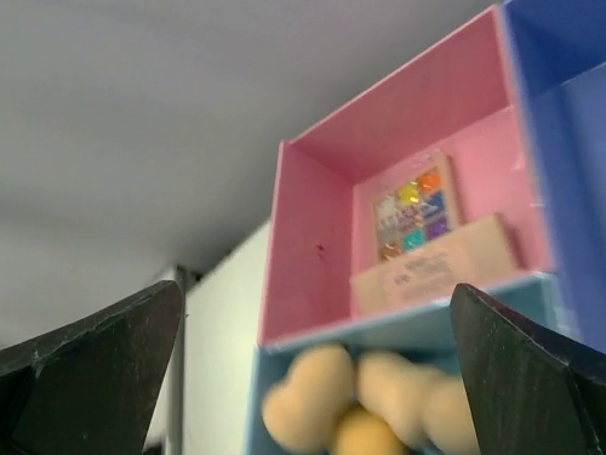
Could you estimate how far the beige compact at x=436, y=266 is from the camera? 10.7 inches
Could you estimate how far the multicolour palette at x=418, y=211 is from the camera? 12.2 inches
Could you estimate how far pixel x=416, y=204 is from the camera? 12.4 inches
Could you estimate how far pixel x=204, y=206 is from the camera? 19.7 inches
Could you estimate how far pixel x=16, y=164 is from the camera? 17.3 inches
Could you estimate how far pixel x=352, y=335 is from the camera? 9.0 inches
